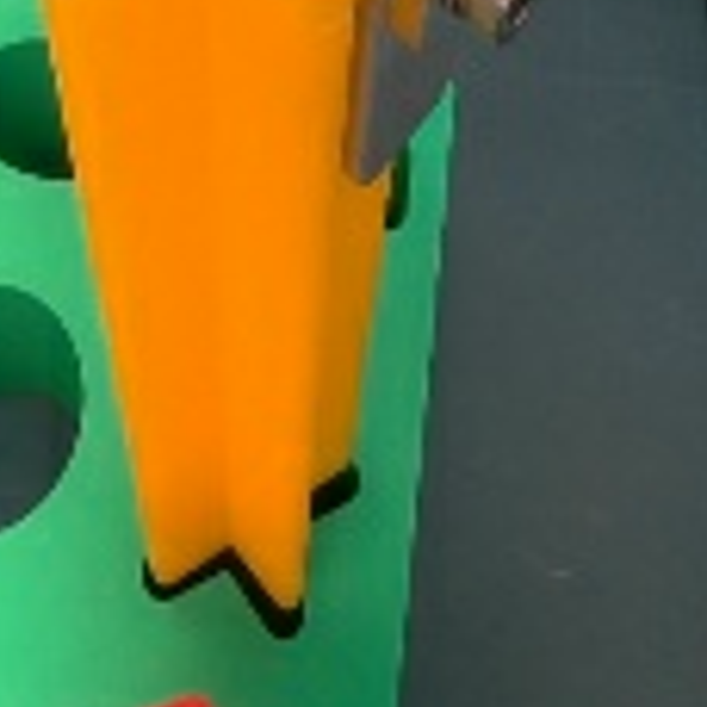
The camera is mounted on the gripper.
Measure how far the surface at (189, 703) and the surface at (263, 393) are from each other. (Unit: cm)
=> I get 4.4 centimetres.
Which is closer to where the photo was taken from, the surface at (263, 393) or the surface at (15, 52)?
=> The surface at (263, 393).
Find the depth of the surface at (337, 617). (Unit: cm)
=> Roughly 23.5 centimetres from the viewpoint.
